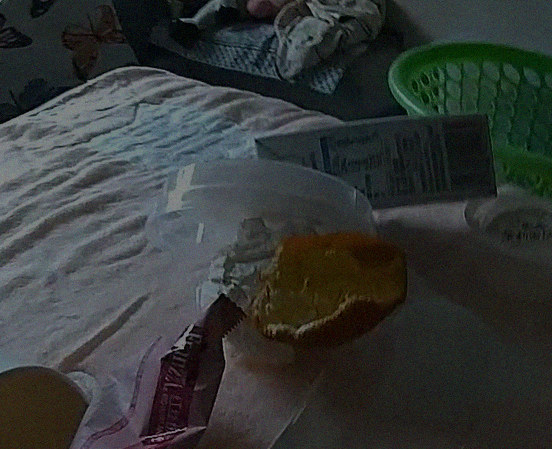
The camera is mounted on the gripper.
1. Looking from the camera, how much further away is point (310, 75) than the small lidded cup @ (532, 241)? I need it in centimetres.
Approximately 85.8 cm
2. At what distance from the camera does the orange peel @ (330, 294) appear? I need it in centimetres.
Approximately 14.6 cm
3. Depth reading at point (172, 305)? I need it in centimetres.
Approximately 22.9 cm
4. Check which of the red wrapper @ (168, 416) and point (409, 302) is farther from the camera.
Point (409, 302)
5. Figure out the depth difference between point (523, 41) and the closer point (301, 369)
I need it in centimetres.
Approximately 75.1 cm
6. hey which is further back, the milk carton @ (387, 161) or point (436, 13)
Point (436, 13)
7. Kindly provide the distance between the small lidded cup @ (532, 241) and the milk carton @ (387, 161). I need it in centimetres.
Approximately 8.4 cm
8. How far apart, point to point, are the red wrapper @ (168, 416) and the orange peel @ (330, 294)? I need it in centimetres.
Approximately 5.9 cm
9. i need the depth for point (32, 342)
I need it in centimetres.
Approximately 21.5 cm
